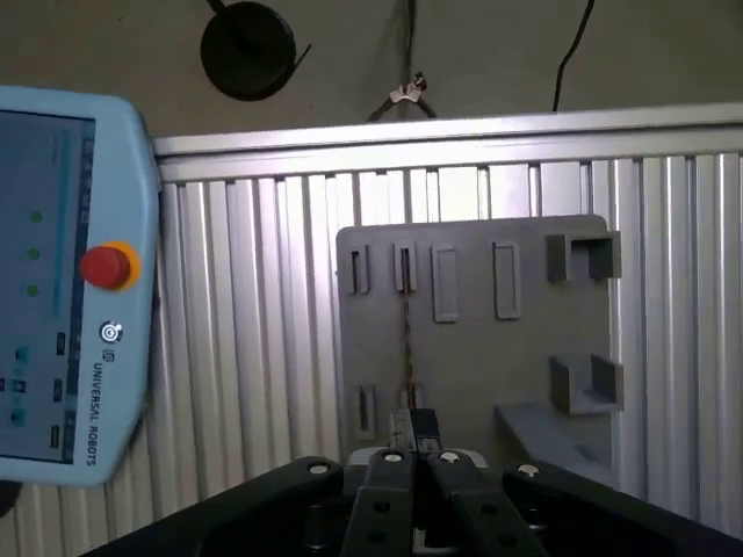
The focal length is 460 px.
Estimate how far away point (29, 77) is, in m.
1.20
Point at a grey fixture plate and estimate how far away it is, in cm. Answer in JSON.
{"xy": [488, 348], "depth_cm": 35.4}
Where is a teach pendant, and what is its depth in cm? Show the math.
Location: (71, 279)
Endpoints: (79, 93), (79, 485)
Size in pixels = 485 - 93 = 392 px
Actual size ≈ 29.3 cm
Depth = focal length · actual size / size in pixels = 460 · 29.3 / 392 = 34.4 cm
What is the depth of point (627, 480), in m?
0.36
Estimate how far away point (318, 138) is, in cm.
35.7
